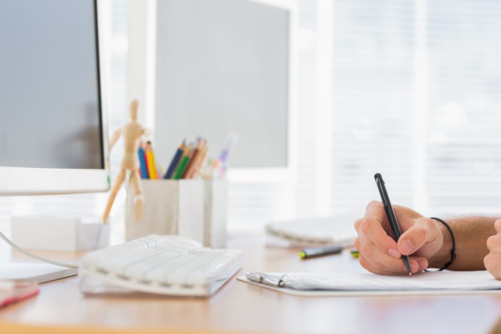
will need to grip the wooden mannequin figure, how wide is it 0.051 metres.
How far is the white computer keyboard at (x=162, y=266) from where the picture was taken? 0.879 metres.
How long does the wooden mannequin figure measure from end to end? 0.199 metres.
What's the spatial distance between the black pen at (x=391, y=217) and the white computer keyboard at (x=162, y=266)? 0.320 metres.
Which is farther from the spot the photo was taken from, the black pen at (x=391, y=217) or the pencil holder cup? The pencil holder cup.
